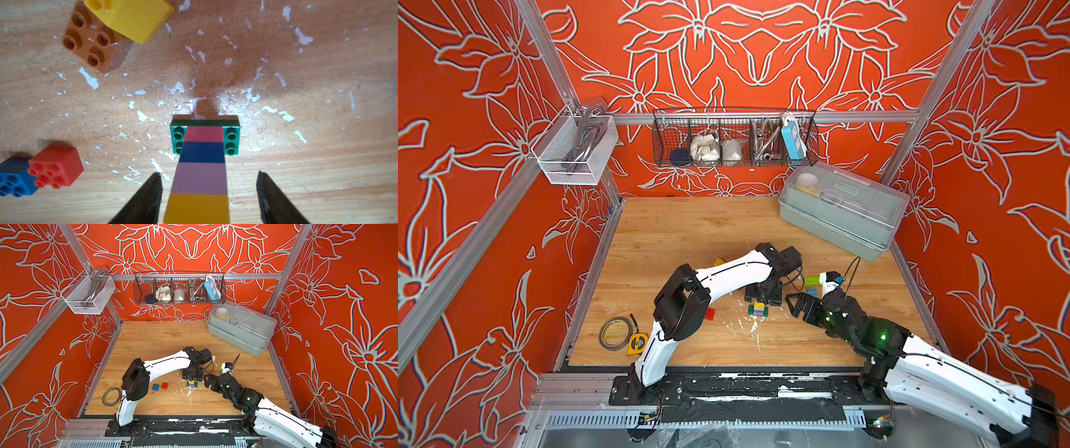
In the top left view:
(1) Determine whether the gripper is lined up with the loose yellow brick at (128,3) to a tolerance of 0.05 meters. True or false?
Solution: False
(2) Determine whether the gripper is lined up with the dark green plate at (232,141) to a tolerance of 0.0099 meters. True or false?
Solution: False
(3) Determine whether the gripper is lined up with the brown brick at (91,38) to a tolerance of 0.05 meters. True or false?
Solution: False
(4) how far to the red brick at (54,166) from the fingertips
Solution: 0.157 meters
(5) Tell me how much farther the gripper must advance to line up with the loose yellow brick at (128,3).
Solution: 0.033 meters
